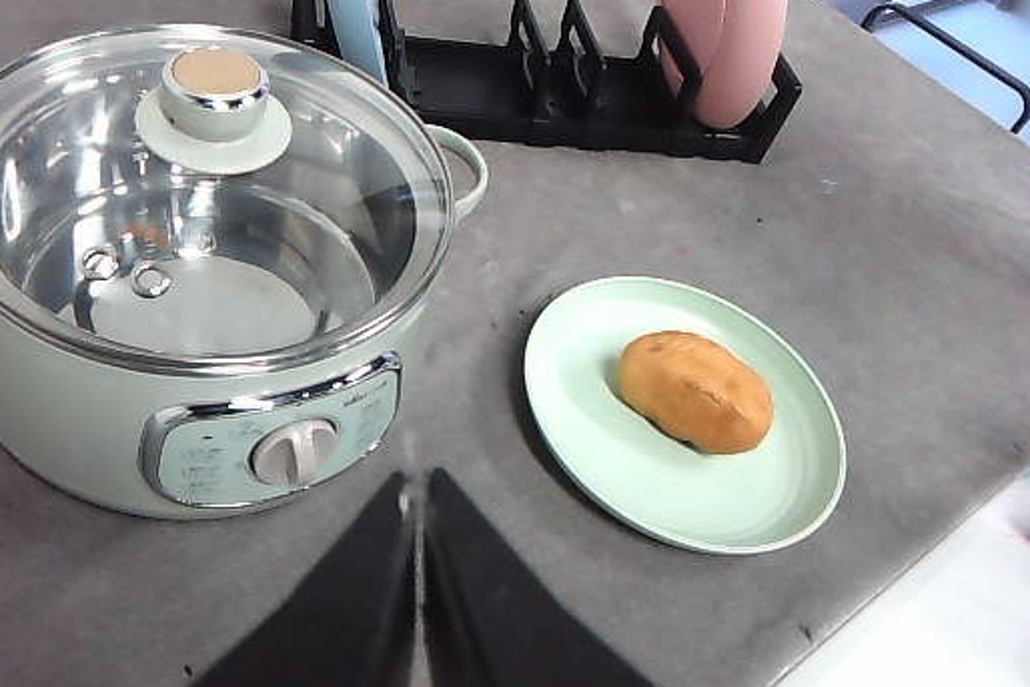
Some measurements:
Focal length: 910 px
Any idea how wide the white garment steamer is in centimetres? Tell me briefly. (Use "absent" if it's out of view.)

absent

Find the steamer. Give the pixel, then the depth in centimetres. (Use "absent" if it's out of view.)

<45, 399>, 38.8 cm

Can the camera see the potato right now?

yes

